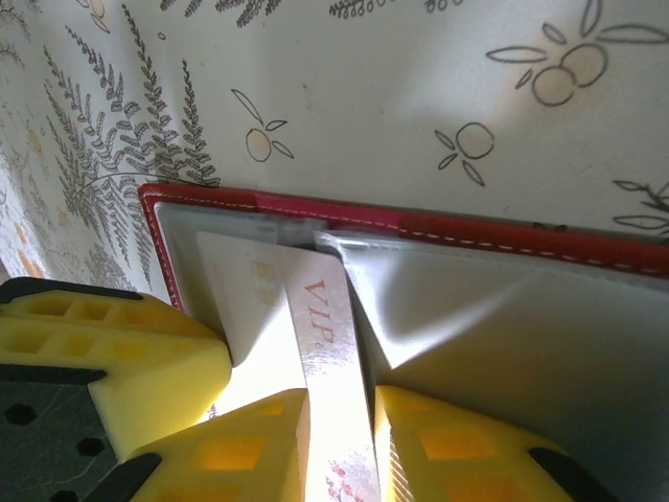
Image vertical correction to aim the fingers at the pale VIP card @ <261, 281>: Up
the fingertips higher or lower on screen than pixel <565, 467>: Higher
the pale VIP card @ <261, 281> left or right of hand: Left
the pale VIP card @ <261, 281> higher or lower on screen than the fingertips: Higher
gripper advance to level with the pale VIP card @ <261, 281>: 2.2 centimetres
